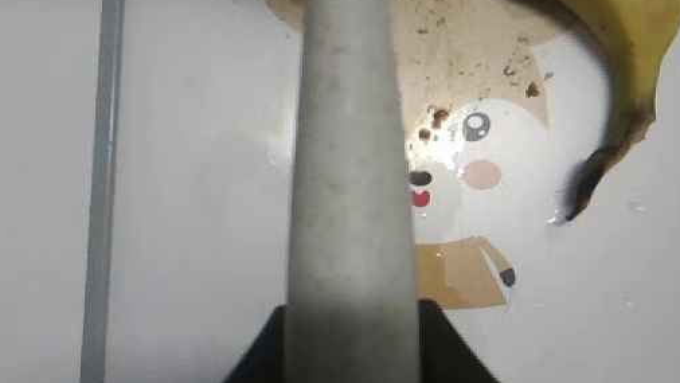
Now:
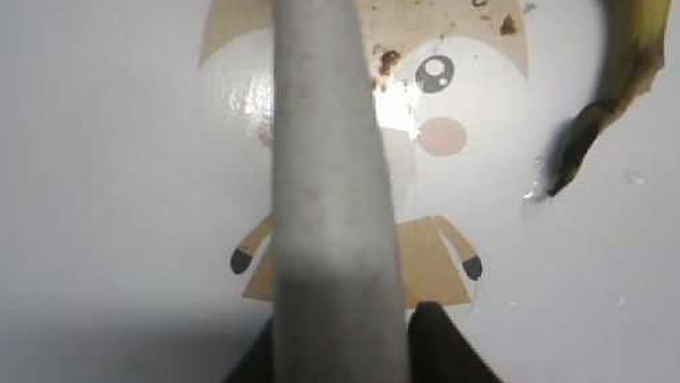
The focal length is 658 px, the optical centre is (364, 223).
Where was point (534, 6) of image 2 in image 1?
[552, 74]
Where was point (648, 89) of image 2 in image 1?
[643, 138]
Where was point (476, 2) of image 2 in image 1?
[507, 72]
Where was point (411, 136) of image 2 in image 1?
[458, 174]
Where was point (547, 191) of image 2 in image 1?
[566, 217]
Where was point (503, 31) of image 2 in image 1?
[528, 94]
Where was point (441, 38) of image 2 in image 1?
[480, 99]
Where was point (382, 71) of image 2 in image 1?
[434, 125]
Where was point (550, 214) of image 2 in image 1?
[569, 235]
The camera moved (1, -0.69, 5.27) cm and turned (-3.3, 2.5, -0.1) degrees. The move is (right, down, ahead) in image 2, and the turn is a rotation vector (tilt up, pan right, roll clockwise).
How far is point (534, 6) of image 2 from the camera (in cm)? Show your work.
In image 1: (552, 74)
Lens distortion: small
With the camera's turn undone = (552, 74) rotated by (3.3, -2.5, 0.1) degrees = (524, 36)
Disparity in y = 36 − 6 = 30 px
Pixels from centre = 36 − 223 = -187 px
Depth = (focal length × move down − pixels from centre × move ahead) ÷ disparity = (658 × (-0.69) − (-187) × 5.27) ÷ 30 = (-454.02 − (-985.49)) ÷ 30 = 531.47 ÷ 30 = 17.7 cm
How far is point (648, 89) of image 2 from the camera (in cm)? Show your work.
In image 1: (643, 138)
Lens distortion: small
With the camera's turn undone = (643, 138) rotated by (3.3, -2.5, 0.1) degrees = (612, 101)
Disparity in x = 612 − 648 = -36 px
Pixels from centre = 612 − 364 = 248 px
Depth = (focal length × move right − pixels from centre × move ahead) ÷ disparity = (658 × 1 − 248 × 5.27) ÷ (-36) = (658 − 1306.96) ÷ (-36) = -648.96 ÷ (-36) = 18.0 cm
